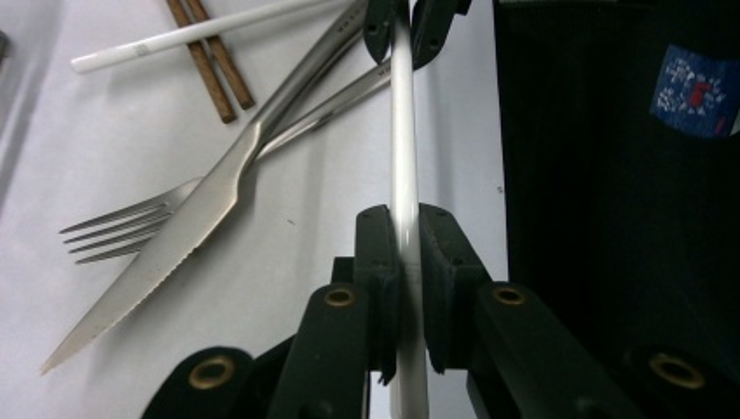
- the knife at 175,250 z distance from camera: 15.7 centimeters.
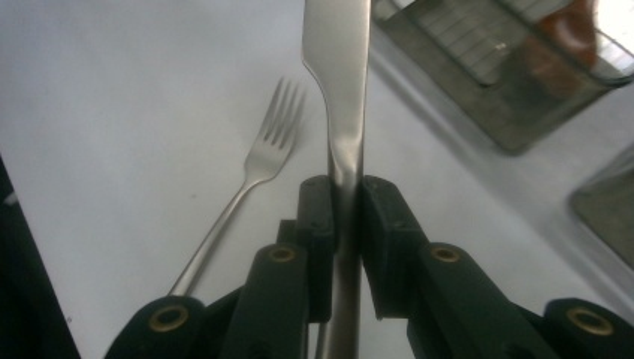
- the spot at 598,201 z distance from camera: 15.7 centimeters.
